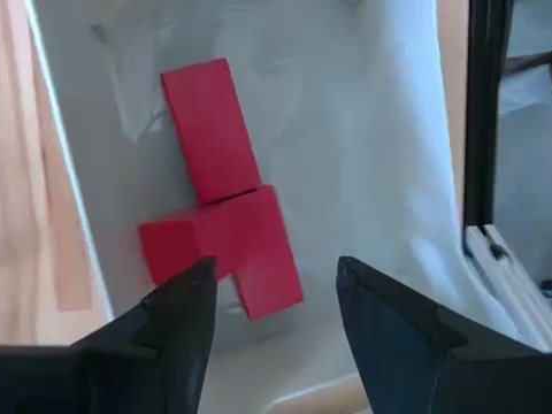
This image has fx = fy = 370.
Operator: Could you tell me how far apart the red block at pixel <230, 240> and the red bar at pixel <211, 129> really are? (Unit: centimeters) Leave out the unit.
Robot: 5.2
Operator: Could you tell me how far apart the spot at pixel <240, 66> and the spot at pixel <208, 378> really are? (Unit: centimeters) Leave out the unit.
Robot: 15.3
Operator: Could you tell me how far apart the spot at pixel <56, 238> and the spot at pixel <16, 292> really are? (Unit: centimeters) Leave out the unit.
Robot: 3.3
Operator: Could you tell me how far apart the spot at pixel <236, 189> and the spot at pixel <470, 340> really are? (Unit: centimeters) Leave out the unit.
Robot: 12.7
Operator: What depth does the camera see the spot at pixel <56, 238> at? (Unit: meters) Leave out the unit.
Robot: 0.176
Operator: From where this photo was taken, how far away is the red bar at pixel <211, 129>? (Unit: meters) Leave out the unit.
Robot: 0.169
